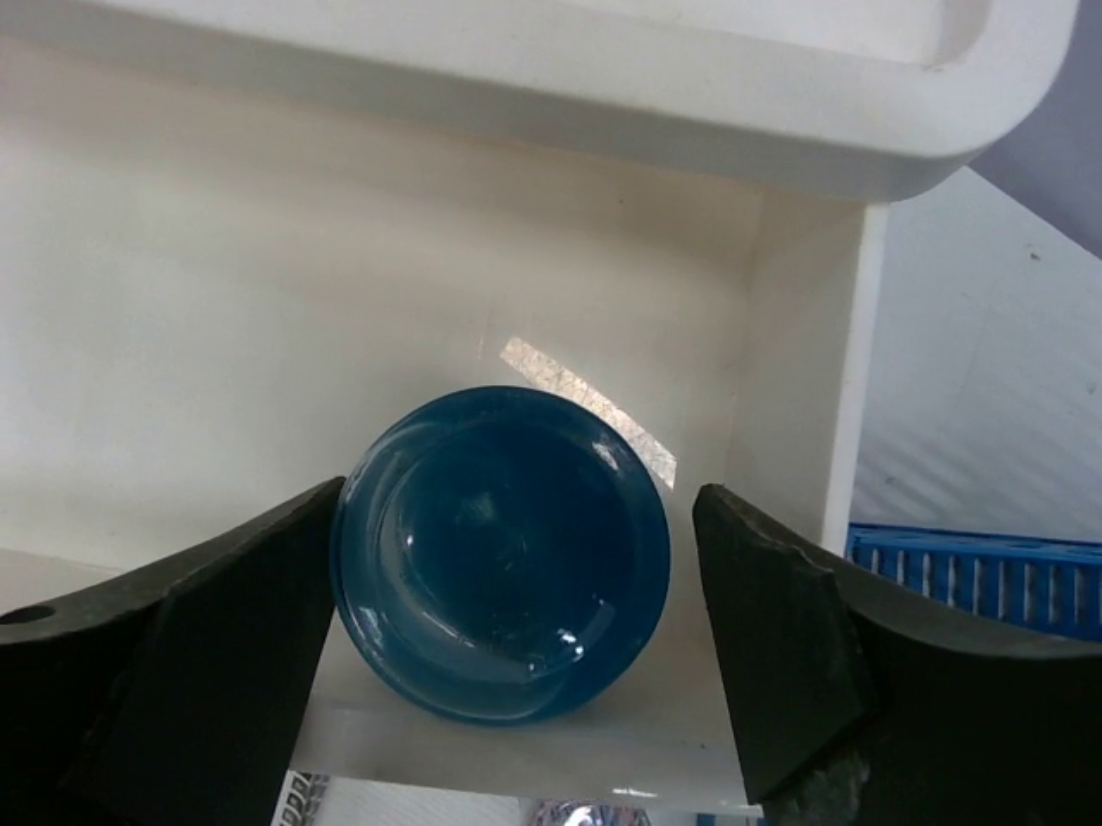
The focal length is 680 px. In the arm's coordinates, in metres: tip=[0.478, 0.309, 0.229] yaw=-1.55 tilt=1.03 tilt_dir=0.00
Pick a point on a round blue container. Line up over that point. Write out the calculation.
Round blue container: at (501, 551)
Where the gripper would land: (523, 498)
Offset right in the picture ≈ -0.003 m
Offset up in the picture ≈ -0.011 m
Picture right, in the arm's axes = (cos(yaw), sin(yaw)) = (cos(-1.55), sin(-1.55)) = (0.021, -1.000)
Picture up, in the arm's axes = (-sin(yaw), cos(yaw)) = (1.000, 0.021)
Move = offset right · picture right + offset up · picture up = -0.003 · (0.021, -1.000) + (-0.011) · (1.000, 0.021) = (-0.011, 0.003) m
Target = tip + move = (0.478, 0.309) + (-0.011, 0.003) = (0.467, 0.312) m
Length of the move = √((-0.011)² + 0.003²) = 0.011 m
Lined up before the move (within 0.02 m)? 0.011 < 0.02, so yes
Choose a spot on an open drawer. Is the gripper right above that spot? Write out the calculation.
Open drawer: at (260, 310)
Where the gripper would land: (523, 498)
Offset right in the picture ≈ -0.076 m
Offset up in the picture ≈ 0.054 m
Picture right, in the arm's axes = (cos(yaw), sin(yaw)) = (cos(-1.55), sin(-1.55)) = (0.021, -1.000)
Picture up, in the arm's axes = (-sin(yaw), cos(yaw)) = (1.000, 0.021)
Move = offset right · picture right + offset up · picture up = -0.076 · (0.021, -1.000) + 0.054 · (1.000, 0.021) = (0.052, 0.077) m
Target = tip + move = (0.478, 0.309) + (0.052, 0.077) = (0.530, 0.386) m
Length of the move = √(0.052² + 0.077²) = 0.093 m
Lined up (within 0.02 m)? 0.093 ≥ 0.02, so no
